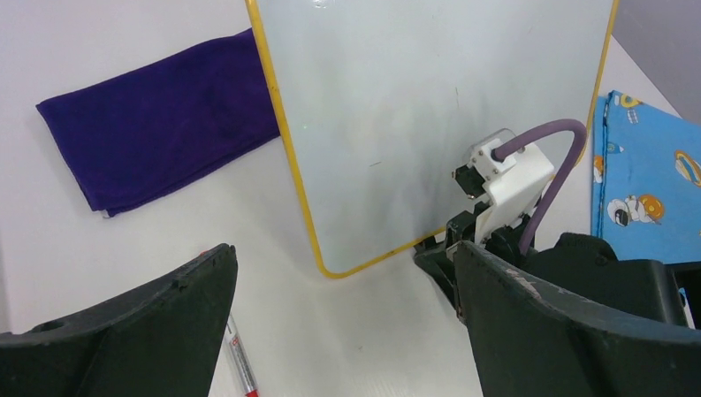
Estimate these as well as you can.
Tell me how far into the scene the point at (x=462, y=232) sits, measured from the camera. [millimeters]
287 mm
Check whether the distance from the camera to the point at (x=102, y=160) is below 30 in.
yes
